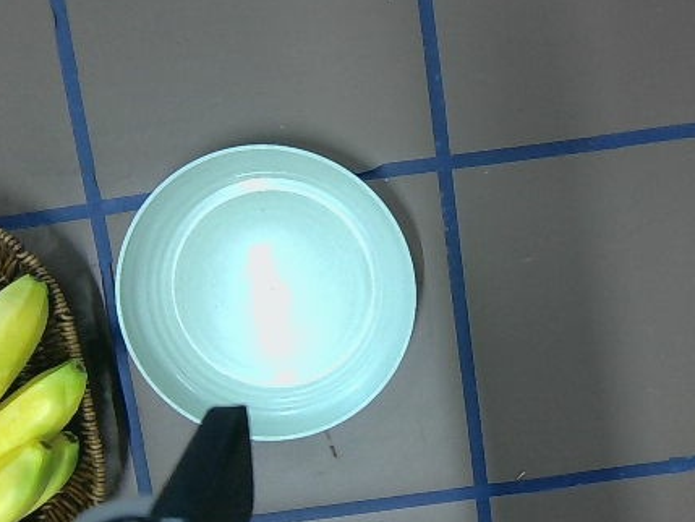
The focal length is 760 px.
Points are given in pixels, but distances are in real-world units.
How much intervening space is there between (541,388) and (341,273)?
164 mm

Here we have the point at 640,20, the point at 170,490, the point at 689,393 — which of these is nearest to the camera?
the point at 170,490

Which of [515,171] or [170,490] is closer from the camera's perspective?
[170,490]

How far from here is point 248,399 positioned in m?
0.54

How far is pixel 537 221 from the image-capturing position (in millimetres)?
511

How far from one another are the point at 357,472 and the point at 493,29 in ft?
1.06

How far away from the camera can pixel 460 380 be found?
533 mm

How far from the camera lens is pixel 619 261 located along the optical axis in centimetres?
51.1

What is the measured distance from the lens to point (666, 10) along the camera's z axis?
48.1 cm

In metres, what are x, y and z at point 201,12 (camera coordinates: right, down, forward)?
(-0.095, -0.164, 0.505)

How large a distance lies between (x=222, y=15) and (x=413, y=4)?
0.413 ft

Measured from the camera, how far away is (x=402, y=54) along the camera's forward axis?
1.638 feet

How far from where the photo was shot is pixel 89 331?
21.51 inches

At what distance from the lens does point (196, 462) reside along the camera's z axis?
0.12 metres

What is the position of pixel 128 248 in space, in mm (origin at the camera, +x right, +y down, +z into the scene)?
(-141, -8, 510)

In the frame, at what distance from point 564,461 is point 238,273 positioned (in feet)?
0.88

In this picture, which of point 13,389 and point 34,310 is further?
point 13,389

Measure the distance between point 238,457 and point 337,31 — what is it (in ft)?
1.33

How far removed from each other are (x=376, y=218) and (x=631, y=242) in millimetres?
177

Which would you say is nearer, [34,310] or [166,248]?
[34,310]

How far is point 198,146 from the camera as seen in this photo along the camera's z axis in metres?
0.52

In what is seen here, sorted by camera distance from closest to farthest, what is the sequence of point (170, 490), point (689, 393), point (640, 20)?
point (170, 490)
point (640, 20)
point (689, 393)

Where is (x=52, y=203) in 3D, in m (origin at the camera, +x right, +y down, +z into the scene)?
(-0.198, -0.039, 0.533)
